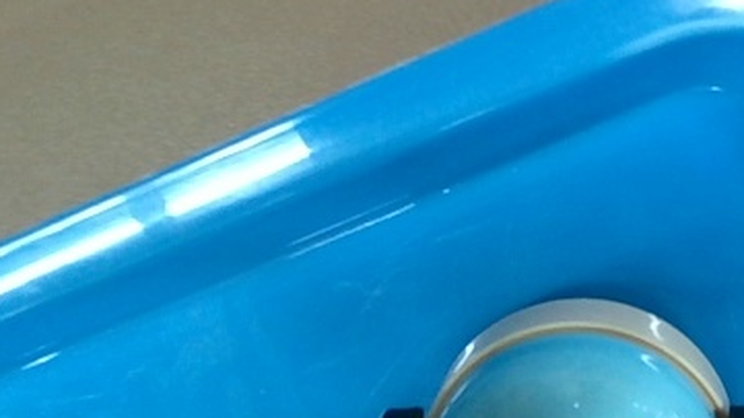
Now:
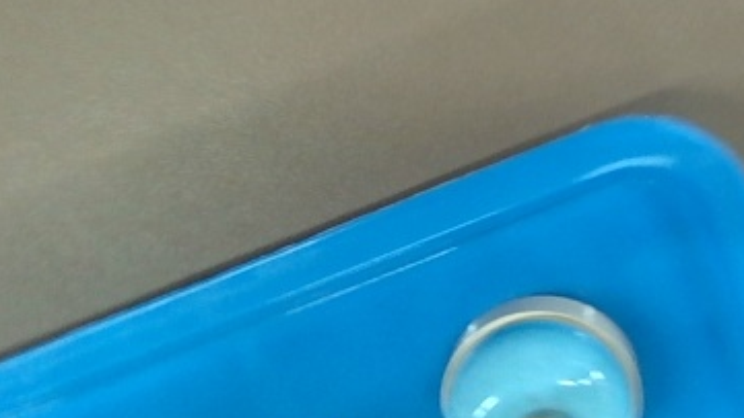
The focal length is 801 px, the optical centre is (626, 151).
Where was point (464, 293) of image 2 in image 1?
[456, 300]
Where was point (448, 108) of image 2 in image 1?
[425, 4]
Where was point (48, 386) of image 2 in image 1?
out of view
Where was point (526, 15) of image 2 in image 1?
out of view
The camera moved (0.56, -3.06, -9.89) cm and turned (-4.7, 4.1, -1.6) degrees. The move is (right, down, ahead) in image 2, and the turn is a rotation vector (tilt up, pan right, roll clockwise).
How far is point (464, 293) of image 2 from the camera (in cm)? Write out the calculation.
Same point in image 1: (456, 300)
Lens distortion: small
With the camera's turn undone = (456, 300) rotated by (4.7, -4.1, 1.6) degrees = (394, 229)
Parallax in x = 394 - 464 = -70 px
Pixels from centre = 394 - 626 = -232 px
Depth = (focal length * move right - pixels from centre * move ahead) / parallax = (801 * 0.56 - (-232) * (-9.89)) / (-70) = (448.56 - 2294.48) / (-70) = -1845.92 / (-70) = 26.4 cm
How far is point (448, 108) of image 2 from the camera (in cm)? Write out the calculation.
Same point in image 1: (425, 4)
Lens distortion: small
With the camera's turn undone = (425, 4) rotated by (4.7, -4.1, 1.6) degrees = (364, -76)
Parallax in y = -76 - 108 = -184 px
Pixels from centre = -76 - 151 = -227 px
Depth = (focal length * move down - pixels from centre * move ahead) / parallax = (801 * (-3.06) - (-227) * (-9.89)) / (-184) = (-2451.06 - 2245.03) / (-184) = -4696.09 / (-184) = 25.5 cm
